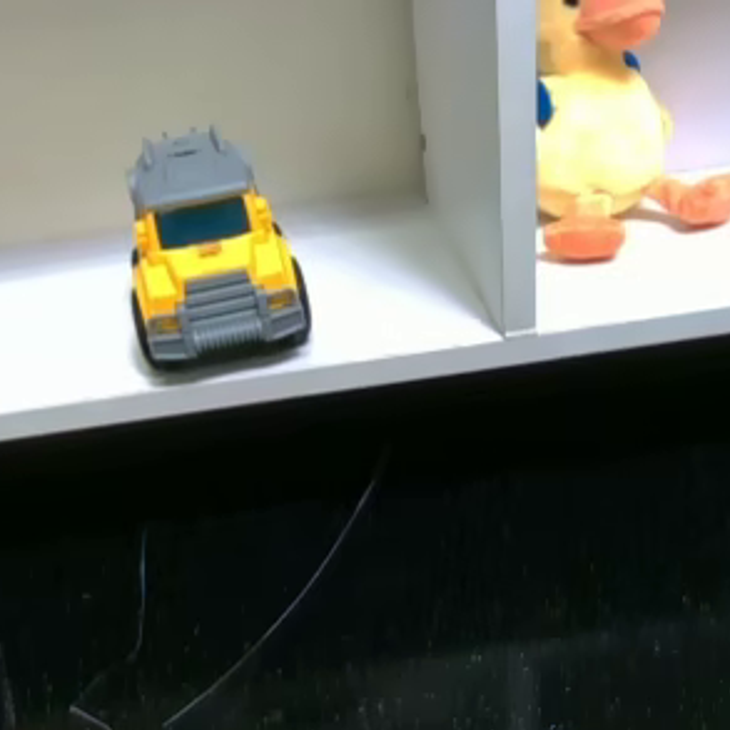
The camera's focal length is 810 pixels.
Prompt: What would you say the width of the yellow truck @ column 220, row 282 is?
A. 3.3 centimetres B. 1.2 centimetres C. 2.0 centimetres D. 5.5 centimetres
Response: D

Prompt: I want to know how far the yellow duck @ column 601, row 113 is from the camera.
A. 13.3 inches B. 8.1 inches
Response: A

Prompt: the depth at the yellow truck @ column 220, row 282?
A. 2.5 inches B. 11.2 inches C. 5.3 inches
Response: B

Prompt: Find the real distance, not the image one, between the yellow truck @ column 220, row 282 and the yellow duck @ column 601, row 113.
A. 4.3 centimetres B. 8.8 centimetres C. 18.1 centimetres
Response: C

